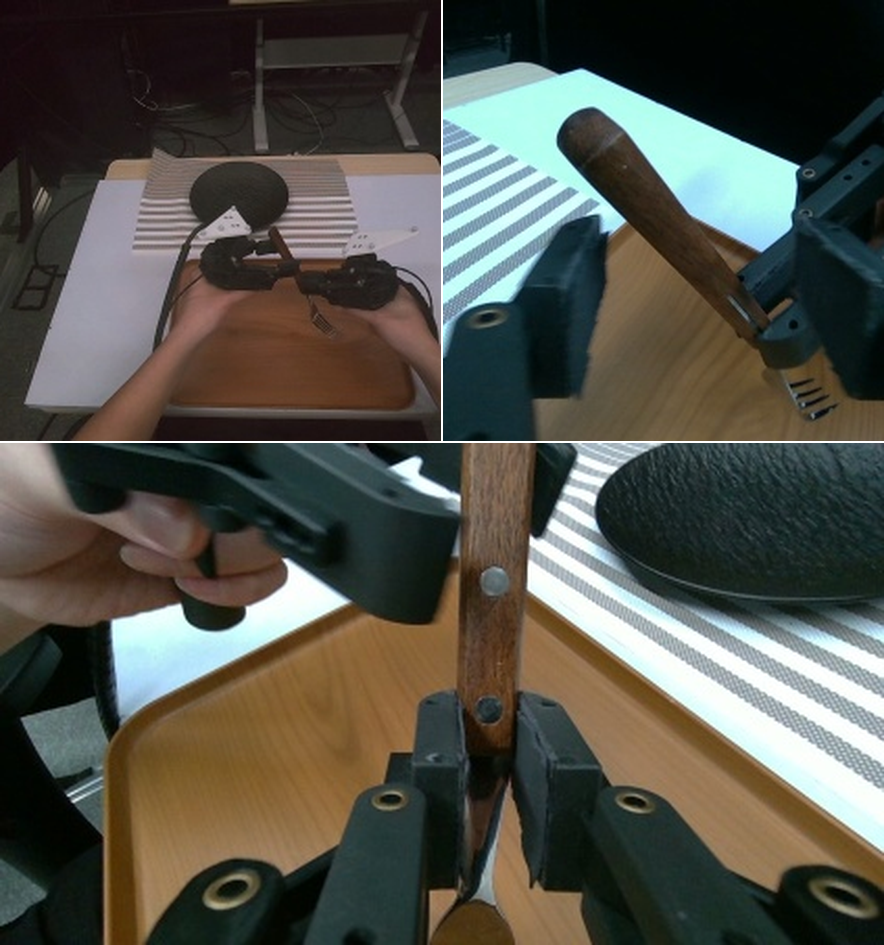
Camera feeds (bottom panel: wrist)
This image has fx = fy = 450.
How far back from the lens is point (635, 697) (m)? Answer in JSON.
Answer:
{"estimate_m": 0.23}
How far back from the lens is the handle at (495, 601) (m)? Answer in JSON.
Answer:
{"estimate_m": 0.08}
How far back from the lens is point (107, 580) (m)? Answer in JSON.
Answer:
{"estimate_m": 0.17}
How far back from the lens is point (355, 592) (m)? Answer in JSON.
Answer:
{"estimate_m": 0.08}
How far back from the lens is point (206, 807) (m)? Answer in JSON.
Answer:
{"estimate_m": 0.24}
